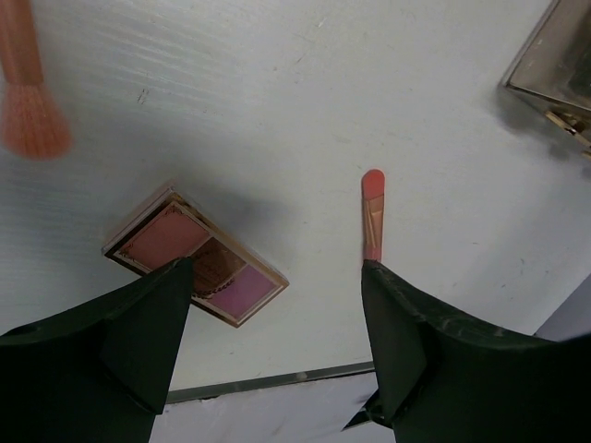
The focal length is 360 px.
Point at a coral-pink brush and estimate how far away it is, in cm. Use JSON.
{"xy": [35, 133], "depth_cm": 13.0}
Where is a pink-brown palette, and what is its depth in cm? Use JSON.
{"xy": [167, 230], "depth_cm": 17.6}
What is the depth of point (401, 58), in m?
0.185
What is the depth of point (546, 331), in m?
0.617
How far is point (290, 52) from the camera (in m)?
0.159
